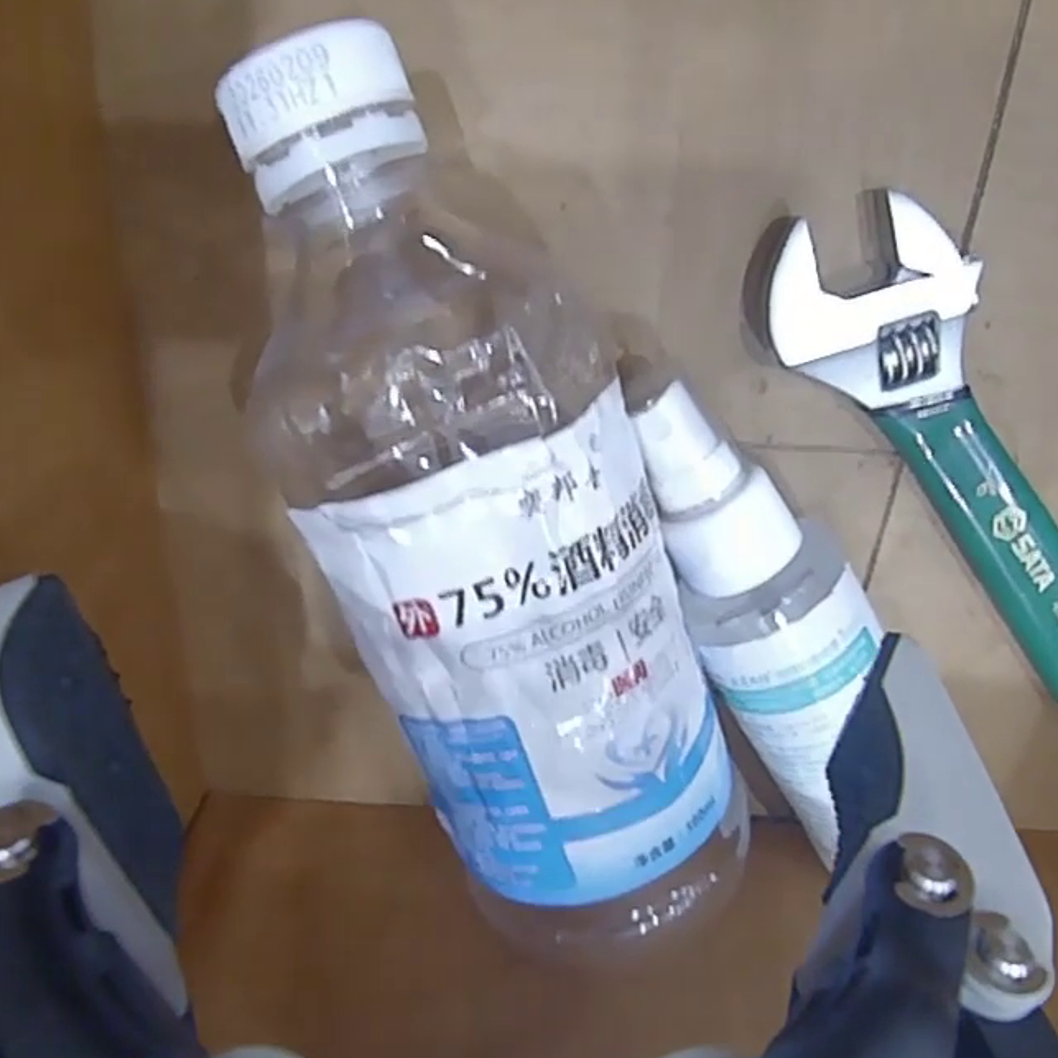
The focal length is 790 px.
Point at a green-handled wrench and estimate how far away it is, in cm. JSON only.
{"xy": [884, 344], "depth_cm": 16.4}
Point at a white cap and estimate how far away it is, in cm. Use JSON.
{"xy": [328, 73], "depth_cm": 12.0}
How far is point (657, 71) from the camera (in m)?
0.149
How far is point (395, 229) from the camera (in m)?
0.128
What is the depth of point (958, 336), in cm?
16.3
